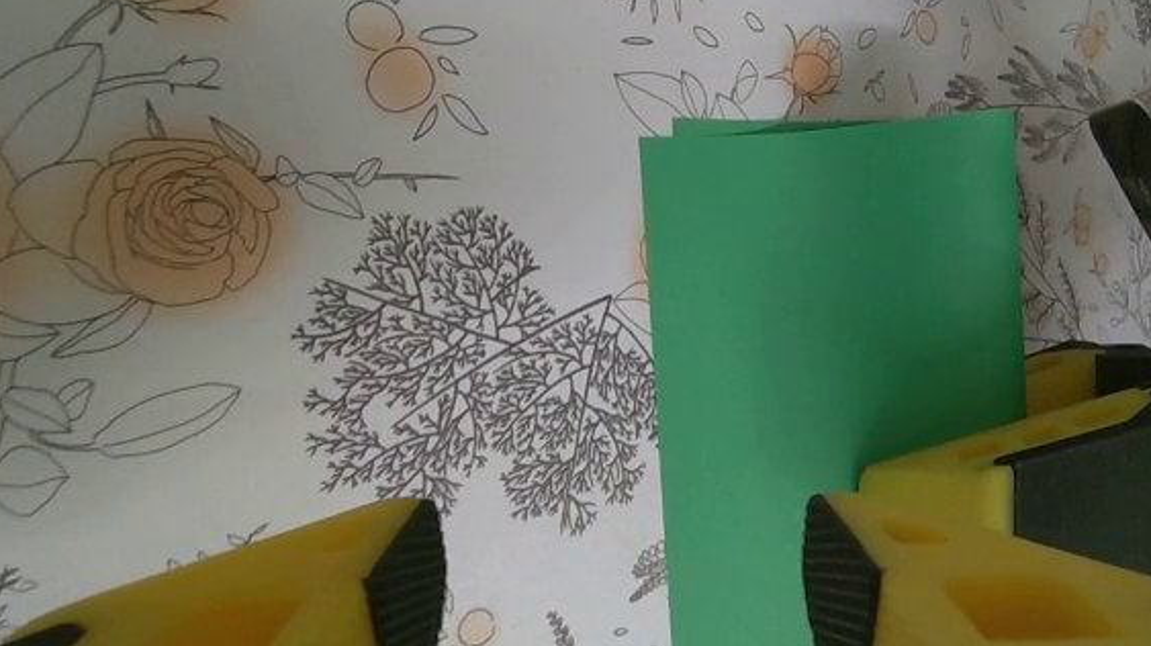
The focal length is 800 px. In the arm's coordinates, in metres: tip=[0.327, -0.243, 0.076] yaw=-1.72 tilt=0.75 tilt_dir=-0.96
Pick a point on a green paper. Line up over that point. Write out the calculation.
Green paper: pixel (837, 321)
Going straight down, the gripper lands at: (433, 440)
Gap right in the image ≈ 0.086 m
Gap up in the image ≈ 0.018 m
Image right, in the arm's axes = (cos(yaw), sin(yaw)) = (cos(-1.72), sin(-1.72)) = (-0.149, -0.989)
Image up, in the arm's axes = (-sin(yaw), cos(yaw)) = (0.989, -0.149)
Move = gap right · image right + gap up · image up = 0.086 · (-0.149, -0.989) + 0.018 · (0.989, -0.149) = (0.005, -0.088) m
Target = tip + move = (0.327, -0.243) + (0.005, -0.088) = (0.332, -0.331) m
Distance to move = √(0.005² + (-0.088)²) = 0.088 m
Already lined up (within 0.02 m)? 0.088 ≥ 0.02, so no
